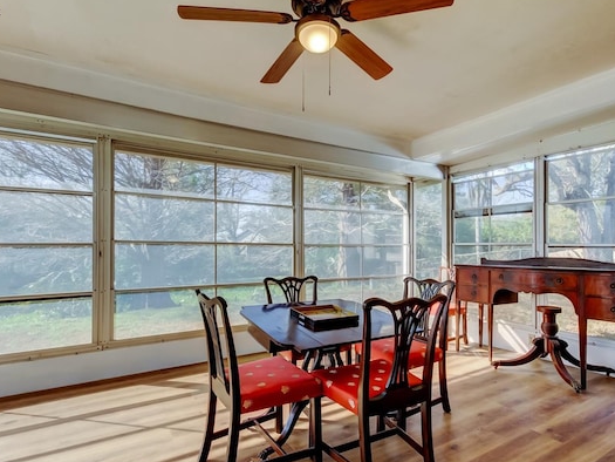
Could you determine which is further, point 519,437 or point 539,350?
point 539,350

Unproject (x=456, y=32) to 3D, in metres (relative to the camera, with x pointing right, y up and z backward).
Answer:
(0.97, 1.29, -2.31)

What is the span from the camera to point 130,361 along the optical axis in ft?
11.3

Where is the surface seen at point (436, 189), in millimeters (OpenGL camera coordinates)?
(1847, 594, -5078)

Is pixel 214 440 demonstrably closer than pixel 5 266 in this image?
Yes

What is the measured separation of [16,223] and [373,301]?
10.3 feet

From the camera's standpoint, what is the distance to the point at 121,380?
10.8 ft

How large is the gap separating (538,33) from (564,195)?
1955mm

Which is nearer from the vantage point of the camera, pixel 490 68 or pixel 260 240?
pixel 490 68

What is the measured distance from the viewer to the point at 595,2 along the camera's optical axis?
6.54 ft

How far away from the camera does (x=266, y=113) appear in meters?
3.83

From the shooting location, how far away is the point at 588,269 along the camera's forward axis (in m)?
2.99

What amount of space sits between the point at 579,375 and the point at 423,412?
7.48 feet

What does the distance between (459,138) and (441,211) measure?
1.19 metres

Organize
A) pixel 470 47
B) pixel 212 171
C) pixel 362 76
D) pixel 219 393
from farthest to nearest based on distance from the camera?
1. pixel 212 171
2. pixel 362 76
3. pixel 470 47
4. pixel 219 393

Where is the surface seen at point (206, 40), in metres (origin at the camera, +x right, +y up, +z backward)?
(-0.68, 1.30, -2.54)

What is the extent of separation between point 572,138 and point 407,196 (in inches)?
83.5

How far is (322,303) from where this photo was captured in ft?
9.50

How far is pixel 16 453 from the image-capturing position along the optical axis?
85.8 inches

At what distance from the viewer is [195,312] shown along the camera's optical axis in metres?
3.81

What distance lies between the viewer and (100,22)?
7.88 ft

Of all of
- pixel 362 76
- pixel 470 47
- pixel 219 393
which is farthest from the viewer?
pixel 362 76

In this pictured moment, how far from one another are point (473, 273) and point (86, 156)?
391 cm
